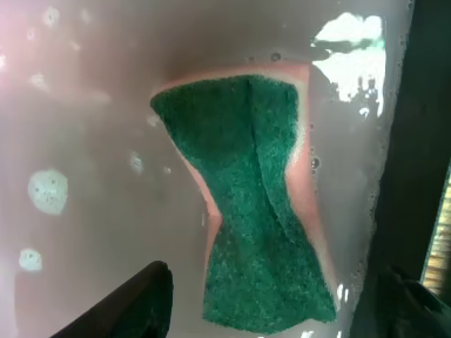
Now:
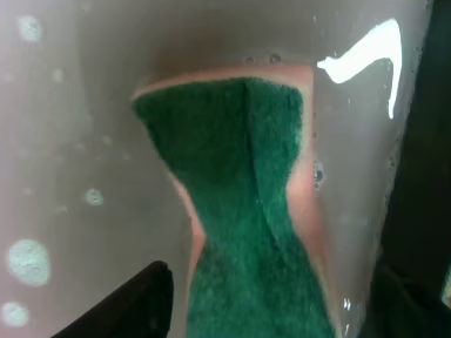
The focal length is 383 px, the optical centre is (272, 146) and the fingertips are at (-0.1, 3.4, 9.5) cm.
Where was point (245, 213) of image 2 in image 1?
[251, 193]
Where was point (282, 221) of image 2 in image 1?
[282, 200]
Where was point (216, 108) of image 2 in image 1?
[224, 102]
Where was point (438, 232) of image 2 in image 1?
[420, 207]
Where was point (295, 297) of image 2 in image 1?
[296, 267]
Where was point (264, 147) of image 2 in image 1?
[266, 136]
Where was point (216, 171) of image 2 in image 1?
[225, 158]
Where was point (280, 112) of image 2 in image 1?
[278, 105]
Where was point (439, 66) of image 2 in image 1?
[421, 58]
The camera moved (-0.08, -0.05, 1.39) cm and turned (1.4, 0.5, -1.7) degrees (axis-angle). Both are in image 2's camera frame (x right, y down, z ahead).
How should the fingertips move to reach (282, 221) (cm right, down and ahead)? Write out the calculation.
Same point in image 1: (282, 200)
Lens distortion: small
Corrected for the turn = (282, 200) rotated by (-1.4, -0.5, 1.7) degrees = (277, 210)
Disparity in y = 210 - 221 = -11 px
Pixels from centre = 210 - 146 = 64 px
Depth = (focal length * move down - pixels from centre * move ahead) / disparity = (383 * (-0.05) - 64 * 1.39) / (-11) = (-19.15 - 88.96) / (-11) = -108.11 / (-11) = 9.8 cm
Right of the camera = (x - centre x) * depth / focal length = (282 - 272) * 9.8 / 383 = 0.3 cm
Down from the camera = (y - centre y) * depth / focal length = (221 - 146) * 9.8 / 383 = 1.9 cm
From the fingertips = (right, down, depth) - fingertips = (0.3, 1.9, 9.8) - (-0.1, 3.4, 9.5) = (0.4, -1.5, 0.3) cm
Would the fingertips close on that exact spot? maybe
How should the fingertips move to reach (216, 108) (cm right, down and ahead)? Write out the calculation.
Same point in image 1: (224, 102)
Lens distortion: small
Corrected for the turn = (224, 102) rotated by (-1.4, -0.5, 1.7) degrees = (222, 110)
Disparity in x = 222 - 216 = 6 px, too small to triangulate
Depth ≈ 9.6 cm
Right of the camera = (x - centre x) * depth / focal length = (216 - 272) * 9.6 / 383 = -1.4 cm
Down from the camera = (y - centre y) * depth / focal length = (108 - 146) * 9.6 / 383 = -1.0 cm
From the fingertips = (right, down, depth) - fingertips = (-1.4, -1.0, 9.6) - (-0.1, 3.4, 9.5) = (-1.3, -4.4, 0.1) cm
Would the fingertips close on that exact spot? no
